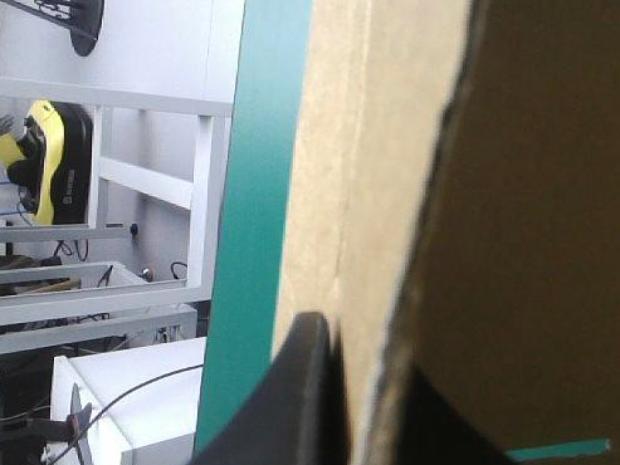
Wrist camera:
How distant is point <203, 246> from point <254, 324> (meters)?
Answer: 1.224 m.
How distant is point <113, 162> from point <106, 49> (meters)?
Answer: 0.523 m.
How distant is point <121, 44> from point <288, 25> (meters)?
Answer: 1.998 m.
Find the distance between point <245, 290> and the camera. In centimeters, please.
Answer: 44.5 cm.
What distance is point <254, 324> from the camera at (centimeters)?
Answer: 43.6 cm.
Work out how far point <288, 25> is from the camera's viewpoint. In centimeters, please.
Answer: 41.0 cm.
